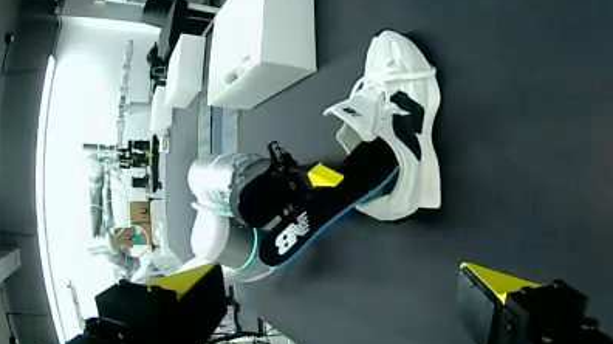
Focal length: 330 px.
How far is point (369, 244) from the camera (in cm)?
56.3
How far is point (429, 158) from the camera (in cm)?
44.9
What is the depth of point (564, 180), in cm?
31.5
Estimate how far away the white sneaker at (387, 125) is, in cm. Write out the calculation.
Actual size ≈ 14.7 cm
Endpoints: (338, 140), (436, 112)
Size in the image = √((436 − 338)² + (140 − 112)²) = 102 px
Depth = focal length × actual size ÷ size in the image = 330 × 14.7 ÷ 102 = 47.6 cm
